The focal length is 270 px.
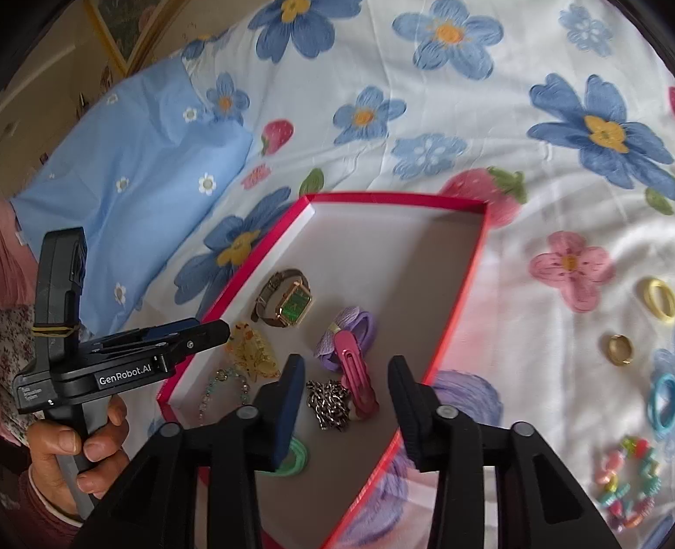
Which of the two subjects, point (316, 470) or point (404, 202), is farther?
point (404, 202)

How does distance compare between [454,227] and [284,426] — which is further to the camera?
[454,227]

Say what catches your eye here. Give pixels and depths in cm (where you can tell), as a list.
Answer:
- gold watch (288, 305): 21.9 cm
- blue hair tie (663, 403)
- silver chain (329, 405)
- gold ring (620, 349)
- colourful bead bracelet (631, 480)
- purple bow (352, 326): 18.5 cm

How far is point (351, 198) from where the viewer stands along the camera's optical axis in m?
0.277

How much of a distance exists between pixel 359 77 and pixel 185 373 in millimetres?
538

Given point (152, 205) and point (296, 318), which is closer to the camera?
point (296, 318)

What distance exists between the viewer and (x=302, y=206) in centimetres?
31.6

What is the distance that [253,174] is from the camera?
1.825 ft

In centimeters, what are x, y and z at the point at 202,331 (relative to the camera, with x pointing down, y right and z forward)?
(3.9, -9.5, 16.9)

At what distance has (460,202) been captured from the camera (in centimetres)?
20.4

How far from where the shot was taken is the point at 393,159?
1.223 feet

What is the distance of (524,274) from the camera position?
0.180 metres

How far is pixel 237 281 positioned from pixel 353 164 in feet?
0.864

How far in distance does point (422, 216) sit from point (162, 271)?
0.517m

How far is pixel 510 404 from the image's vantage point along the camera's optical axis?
0.118 meters

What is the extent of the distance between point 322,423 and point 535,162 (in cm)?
35.9

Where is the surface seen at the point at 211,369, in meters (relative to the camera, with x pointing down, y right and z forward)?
(0.092, -0.127, 0.234)

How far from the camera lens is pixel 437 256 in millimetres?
205
